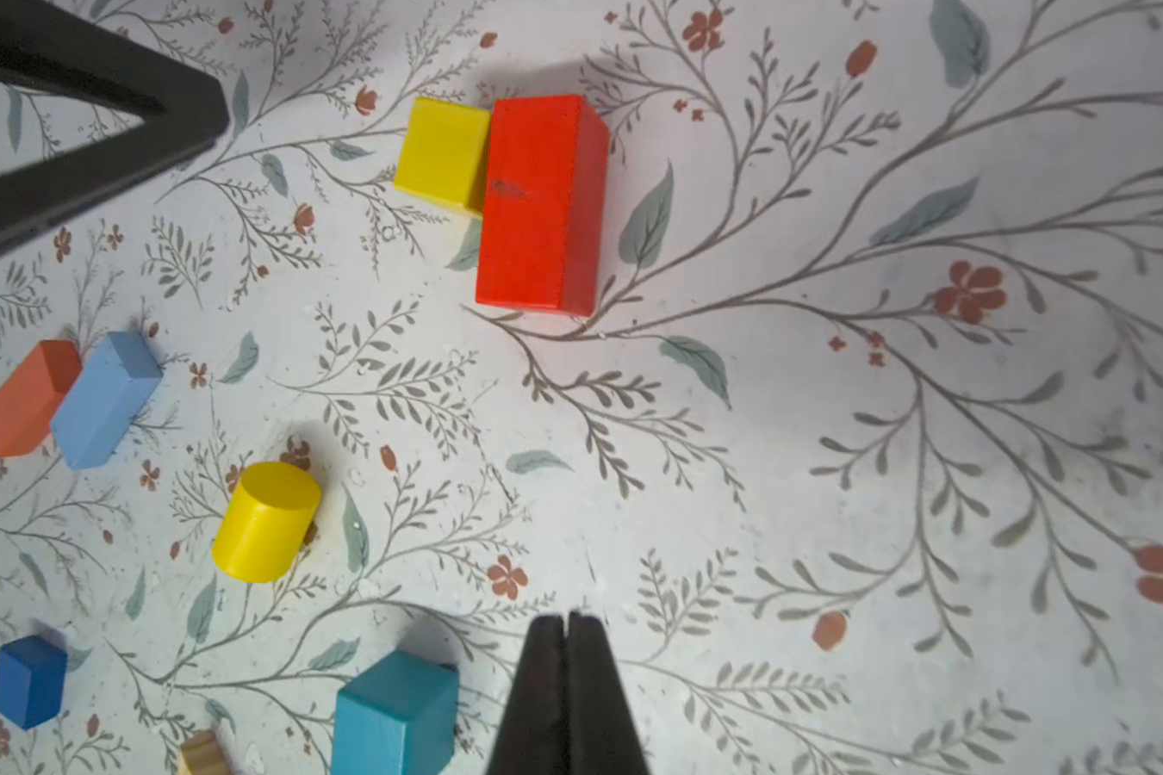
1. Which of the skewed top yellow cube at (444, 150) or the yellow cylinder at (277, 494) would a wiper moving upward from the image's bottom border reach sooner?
the yellow cylinder
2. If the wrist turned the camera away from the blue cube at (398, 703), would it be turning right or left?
right
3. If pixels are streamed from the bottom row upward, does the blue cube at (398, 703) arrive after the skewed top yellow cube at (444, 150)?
no
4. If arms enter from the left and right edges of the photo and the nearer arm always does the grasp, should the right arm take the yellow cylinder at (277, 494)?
no
